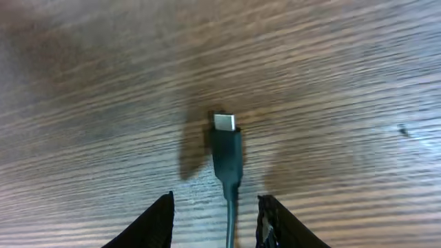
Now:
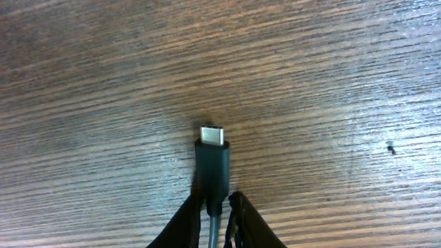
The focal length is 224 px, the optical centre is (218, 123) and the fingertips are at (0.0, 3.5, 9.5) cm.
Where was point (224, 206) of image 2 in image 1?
[240, 192]
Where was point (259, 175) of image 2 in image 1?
[273, 161]
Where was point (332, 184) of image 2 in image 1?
[346, 169]
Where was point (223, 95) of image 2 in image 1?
[236, 85]
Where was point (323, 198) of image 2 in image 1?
[339, 183]
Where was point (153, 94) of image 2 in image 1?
[175, 86]
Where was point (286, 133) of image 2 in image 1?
[296, 118]
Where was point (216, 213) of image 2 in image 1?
[232, 198]
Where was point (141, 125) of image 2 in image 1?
[165, 115]
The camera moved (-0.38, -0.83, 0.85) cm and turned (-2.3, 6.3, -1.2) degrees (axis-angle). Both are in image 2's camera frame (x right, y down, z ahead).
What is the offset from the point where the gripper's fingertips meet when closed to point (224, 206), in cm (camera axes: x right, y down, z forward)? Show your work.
Same point in image 1: (240, 192)
Lens distortion: small
With the camera's turn undone = (240, 192) rotated by (2.3, -6.3, 1.2) degrees = (214, 182)
Disparity in y = 182 - 206 = -24 px
Pixels from centre = 182 - 123 = 59 px
Depth = (focal length * move down - pixels from centre * move ahead) / disparity = (224 * (-0.83) - 59 * 0.85) / (-24) = (-185.92 - 50.15) / (-24) = -236.07 / (-24) = 9.8 cm
Right of the camera = (x - centre x) * depth / focal length = (224 - 218) * 9.8 / 224 = 0.3 cm
Down from the camera = (y - centre y) * depth / focal length = (206 - 123) * 9.8 / 224 = 3.6 cm
Offset = (right, down, depth) - fingertips = (0.3, 3.6, 9.8) - (0.0, 3.5, 9.5) = (0.3, 0.1, 0.3) cm
Would closing now pinch that exact spot? yes
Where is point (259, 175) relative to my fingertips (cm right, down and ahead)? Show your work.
Same point in image 1: (273, 161)
Lens distortion: small
With the camera's turn undone = (273, 161) rotated by (2.3, -6.3, 1.2) degrees = (247, 152)
Disparity in y = 152 - 175 = -23 px
Pixels from centre = 152 - 123 = 29 px
Depth = (focal length * move down - pixels from centre * move ahead) / disparity = (224 * (-0.83) - 29 * 0.85) / (-23) = (-185.92 - 24.65) / (-23) = -210.57 / (-23) = 9.2 cm
Right of the camera = (x - centre x) * depth / focal length = (259 - 218) * 9.2 / 224 = 1.7 cm
Down from the camera = (y - centre y) * depth / focal length = (175 - 123) * 9.2 / 224 = 2.1 cm
Offset = (right, down, depth) - fingertips = (1.7, 2.1, 9.2) - (0.0, 3.5, 9.5) = (1.7, -1.4, -0.3) cm
Would closing now pinch that exact spot? maybe
